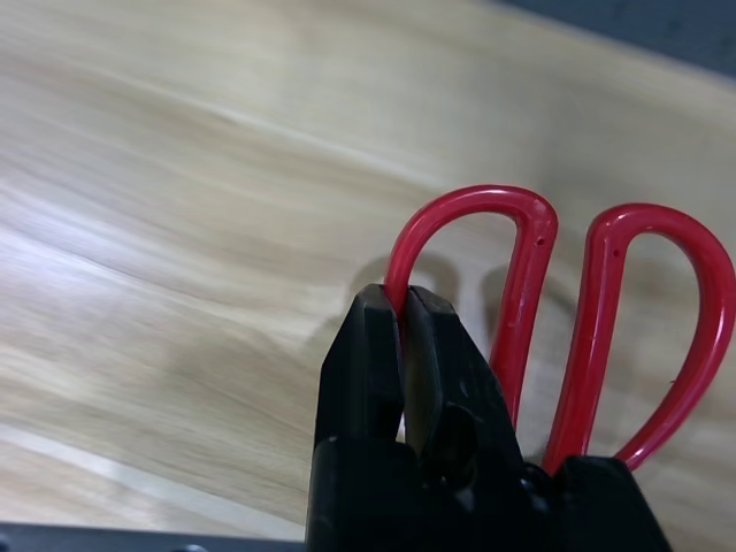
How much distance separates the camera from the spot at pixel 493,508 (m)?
Estimated at 0.059 m.

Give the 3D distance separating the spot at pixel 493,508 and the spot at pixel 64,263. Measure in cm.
18.1 cm

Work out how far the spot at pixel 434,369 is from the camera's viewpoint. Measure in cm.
It's roughly 8.5 cm from the lens.

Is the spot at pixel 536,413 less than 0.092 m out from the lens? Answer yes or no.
No

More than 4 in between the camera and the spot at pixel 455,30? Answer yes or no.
Yes

